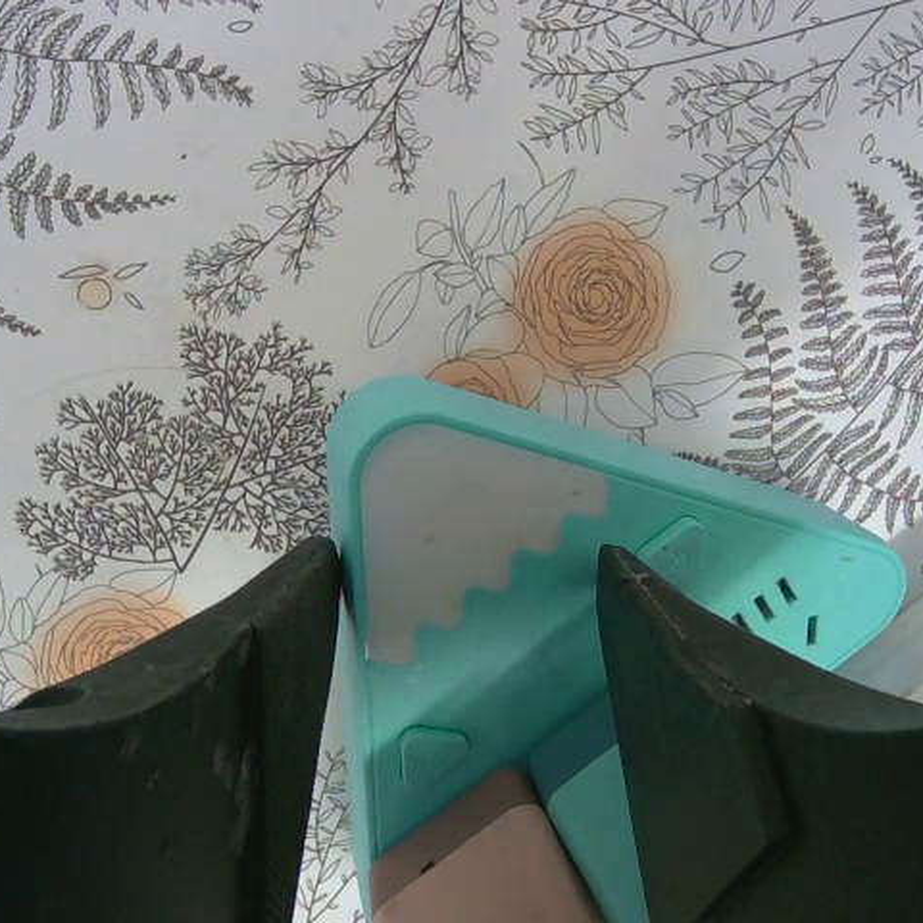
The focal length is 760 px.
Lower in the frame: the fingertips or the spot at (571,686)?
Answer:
The spot at (571,686) is lower in the frame.
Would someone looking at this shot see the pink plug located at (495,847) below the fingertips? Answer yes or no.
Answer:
Yes.
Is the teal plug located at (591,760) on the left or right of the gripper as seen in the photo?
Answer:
I'd say right.
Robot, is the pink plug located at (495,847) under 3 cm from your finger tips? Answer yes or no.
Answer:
no
